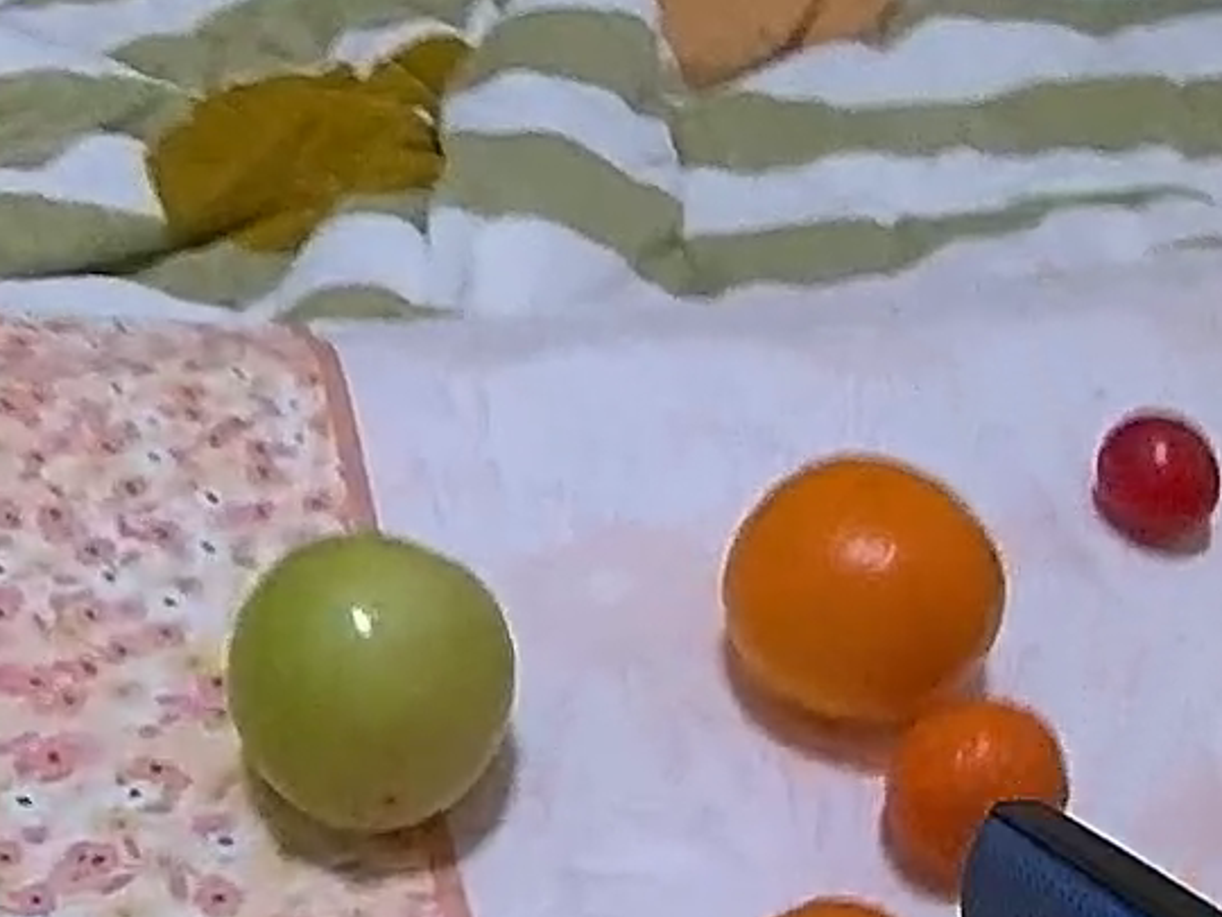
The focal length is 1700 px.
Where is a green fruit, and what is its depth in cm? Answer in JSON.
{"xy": [372, 657], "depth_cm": 30.0}
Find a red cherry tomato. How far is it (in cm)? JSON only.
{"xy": [1150, 463], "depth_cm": 39.1}
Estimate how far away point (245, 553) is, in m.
0.38
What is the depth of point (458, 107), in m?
0.84
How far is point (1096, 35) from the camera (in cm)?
103.3
